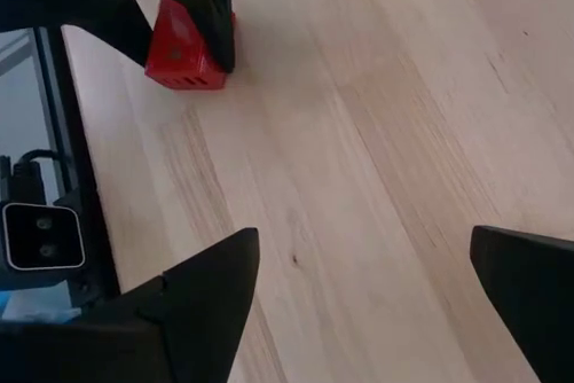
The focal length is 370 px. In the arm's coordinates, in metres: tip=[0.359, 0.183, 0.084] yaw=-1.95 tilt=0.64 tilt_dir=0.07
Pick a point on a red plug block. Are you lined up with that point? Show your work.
Red plug block: pixel (182, 68)
Where the gripper would land if lowered vertically: (410, 251)
Offset right in the image ≈ -0.131 m
Offset up in the image ≈ 0.112 m
Image right, in the arm's axes = (cos(yaw), sin(yaw)) = (cos(-1.95), sin(-1.95)) = (-0.370, -0.929)
Image up, in the arm's axes = (-sin(yaw), cos(yaw)) = (0.929, -0.370)
Move = offset right × image right + offset up × image up = -0.131 × (-0.370, -0.929) + 0.112 × (0.929, -0.370) = (0.153, 0.080) m
Target = tip + move = (0.359, 0.183) + (0.153, 0.080) = (0.512, 0.263) m
Length of the move = √(0.153² + 0.080²) = 0.173 m
Lined up (within 0.02 m)? 0.173 ≥ 0.02, so no
